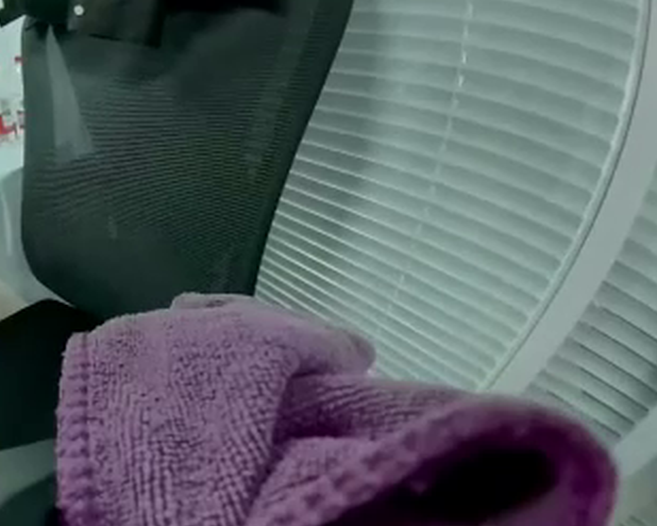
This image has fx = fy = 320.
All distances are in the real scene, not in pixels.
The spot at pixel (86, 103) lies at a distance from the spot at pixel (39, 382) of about 44.3 centimeters.
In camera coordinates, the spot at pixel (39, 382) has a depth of 33.7 centimeters.
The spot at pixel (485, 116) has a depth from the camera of 32.0 centimeters.
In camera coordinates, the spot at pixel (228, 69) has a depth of 30.5 centimeters.
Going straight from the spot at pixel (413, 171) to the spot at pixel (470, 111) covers 9.0 centimeters.
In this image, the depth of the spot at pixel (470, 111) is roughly 32.5 centimeters.
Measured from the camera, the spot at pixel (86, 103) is 32.8 centimeters away.
